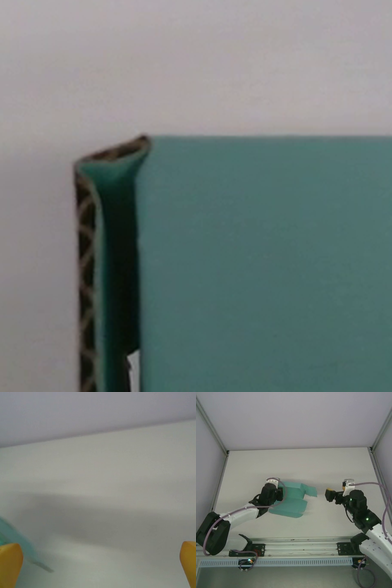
Prompt: Estimate the extra distance from the camera to the spot at column 313, row 121 compared with the spot at column 176, row 359. No need to be exact.
Response: 23 centimeters

Prompt: Which one's nearer, the spot at column 264, row 381 or the spot at column 45, row 201?
Response: the spot at column 264, row 381

Prompt: Need depth of the spot at column 353, row 365 from the camera. No need to be exact.
Response: 6 centimeters

Prompt: The spot at column 45, row 267 and the spot at column 231, row 10: which of them is farther from the lens?
Response: the spot at column 231, row 10

Prompt: Length of the straight line joining the spot at column 176, row 359 and the spot at column 45, row 267? No need to be exact.
Response: 16 centimeters

Prompt: what's the real distance the spot at column 45, row 201 to the spot at column 353, row 365
No need to be exact.
Response: 18 centimeters

